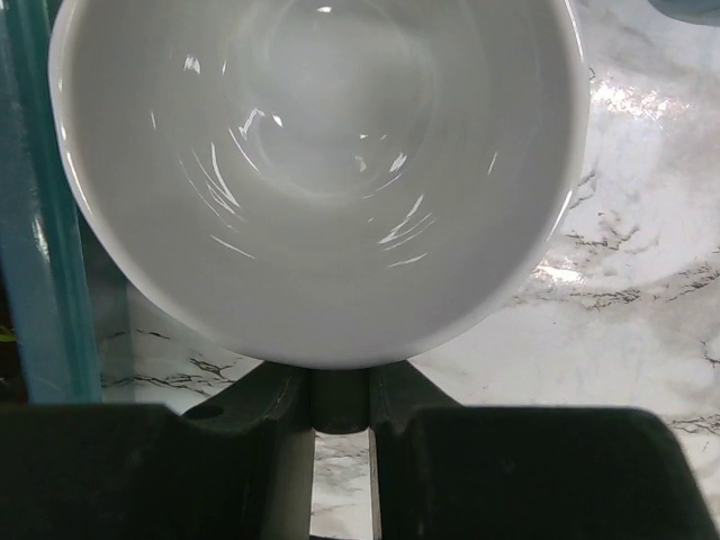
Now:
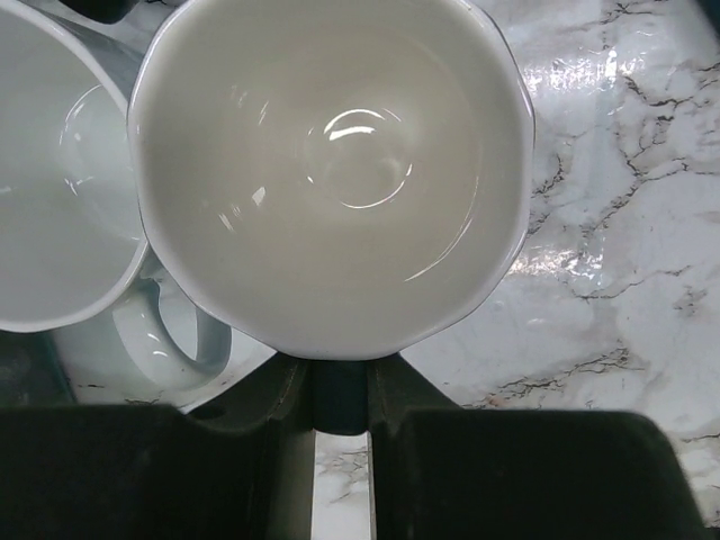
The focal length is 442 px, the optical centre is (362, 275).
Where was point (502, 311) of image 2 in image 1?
[633, 355]
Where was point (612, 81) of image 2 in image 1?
out of view
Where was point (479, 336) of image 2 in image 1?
[600, 375]
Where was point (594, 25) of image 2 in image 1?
out of view
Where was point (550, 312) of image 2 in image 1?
[675, 367]
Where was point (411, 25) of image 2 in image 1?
out of view
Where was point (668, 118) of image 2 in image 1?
out of view
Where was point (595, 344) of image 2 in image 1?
[700, 406]
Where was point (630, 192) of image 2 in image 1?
out of view
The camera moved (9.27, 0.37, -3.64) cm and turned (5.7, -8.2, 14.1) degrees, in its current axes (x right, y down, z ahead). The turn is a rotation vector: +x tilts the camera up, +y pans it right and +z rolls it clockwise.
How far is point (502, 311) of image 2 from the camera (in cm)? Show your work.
Match in image 1: (633, 355)
Lens distortion: small
With the camera's turn undone = (633, 355) rotated by (-5.7, 8.2, -14.1) degrees = (754, 326)
Parallax in x = 754 − 502 = 252 px
Pixels from centre = 754 − 362 = 392 px
Depth = (focal length × move right − pixels from centre × move ahead) / parallax = (442 × 9.27 − 392 × (-3.64)) / 252 = (4097.34 − (-1426.88)) / 252 = 5524.22 / 252 = 21.9 cm
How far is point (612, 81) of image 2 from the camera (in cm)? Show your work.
Match in image 1: out of view, so can't triangulate
Estimated depth ≈ 18.6 cm
